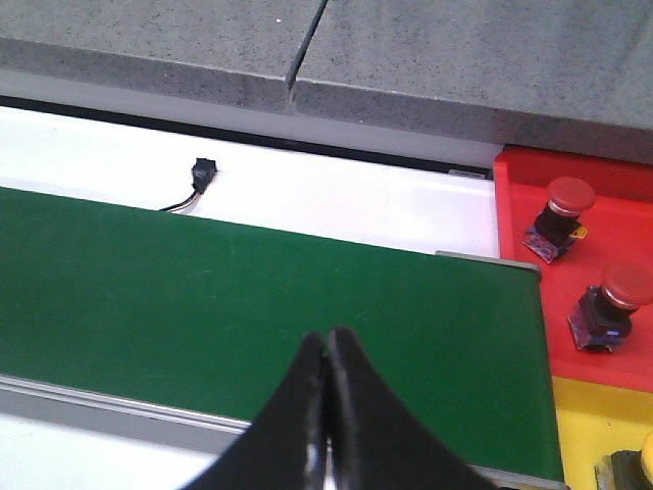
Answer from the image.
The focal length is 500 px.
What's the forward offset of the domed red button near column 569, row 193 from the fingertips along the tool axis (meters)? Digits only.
0.305

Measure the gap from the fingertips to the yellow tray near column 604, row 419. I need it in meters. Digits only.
0.342

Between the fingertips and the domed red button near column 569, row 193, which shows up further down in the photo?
the fingertips

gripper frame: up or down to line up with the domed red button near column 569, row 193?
down

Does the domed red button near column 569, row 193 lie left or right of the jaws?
right

